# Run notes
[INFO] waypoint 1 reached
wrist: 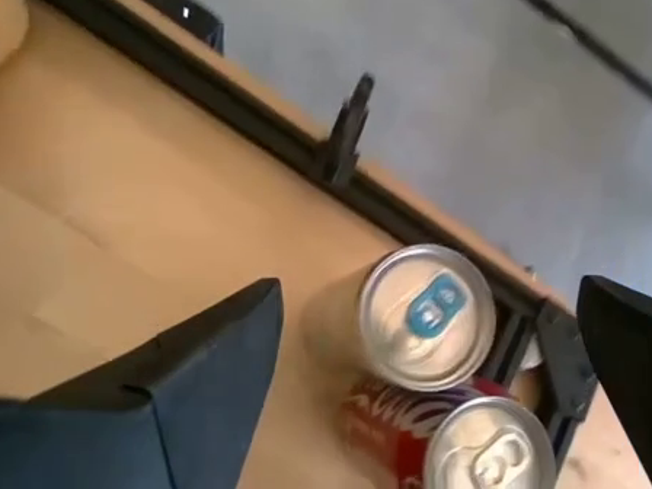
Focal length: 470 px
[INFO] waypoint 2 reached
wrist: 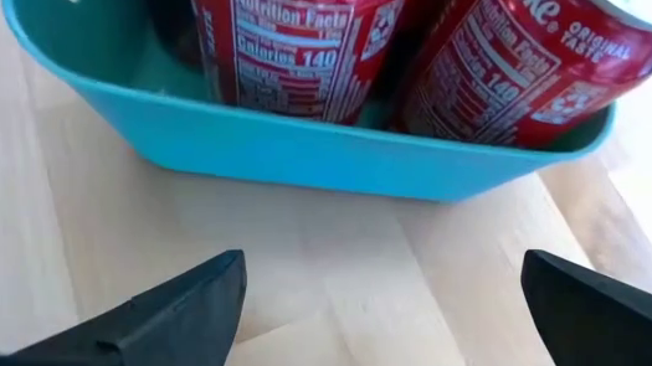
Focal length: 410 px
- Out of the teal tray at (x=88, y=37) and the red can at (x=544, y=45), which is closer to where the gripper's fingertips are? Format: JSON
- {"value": "red can"}
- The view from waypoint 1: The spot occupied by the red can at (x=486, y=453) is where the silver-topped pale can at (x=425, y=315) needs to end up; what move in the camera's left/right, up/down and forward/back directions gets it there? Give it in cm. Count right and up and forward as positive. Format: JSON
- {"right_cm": 2.3, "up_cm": -5.2, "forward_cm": -0.2}
